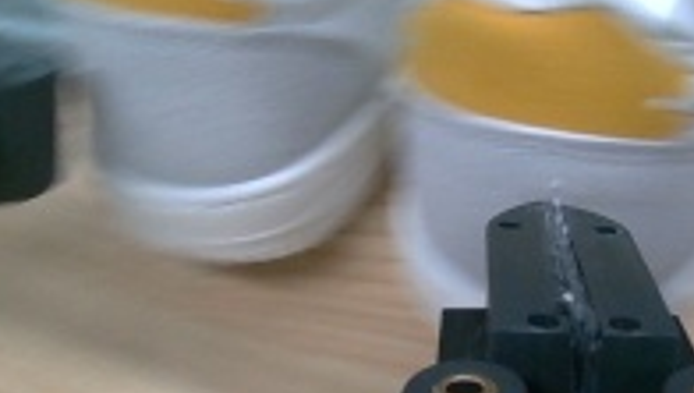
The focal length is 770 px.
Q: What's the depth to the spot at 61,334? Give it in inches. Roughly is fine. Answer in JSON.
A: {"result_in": 8}
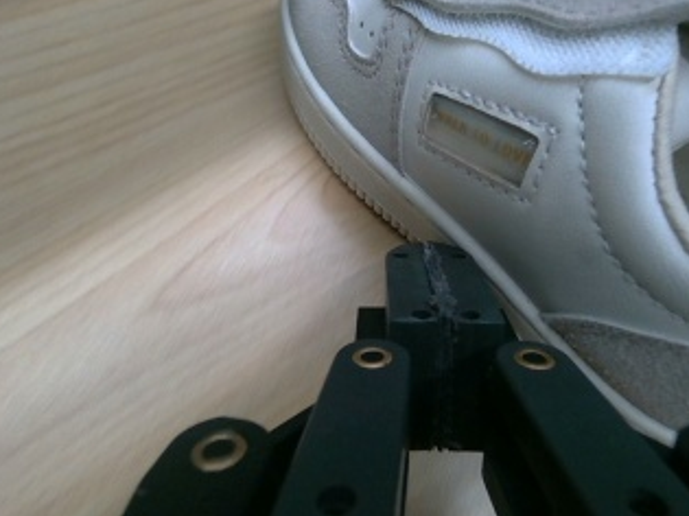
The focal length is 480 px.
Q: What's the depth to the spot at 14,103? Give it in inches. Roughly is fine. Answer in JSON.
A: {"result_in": 5}
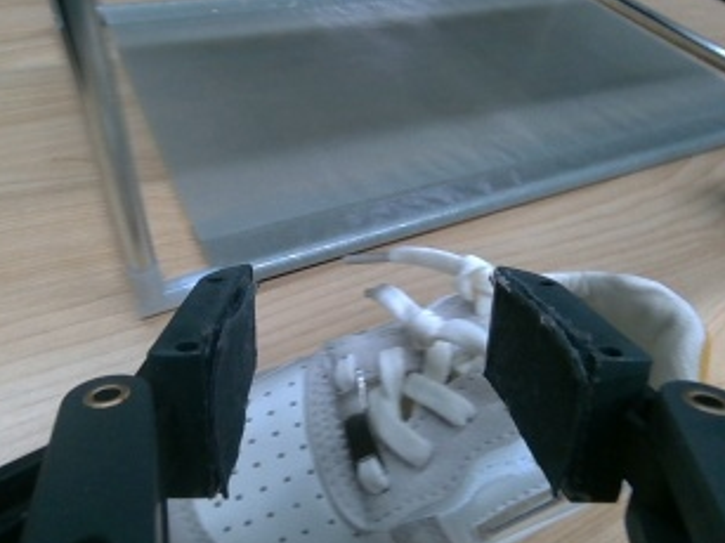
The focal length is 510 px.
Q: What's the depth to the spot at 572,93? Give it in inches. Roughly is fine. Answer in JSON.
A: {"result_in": 15}
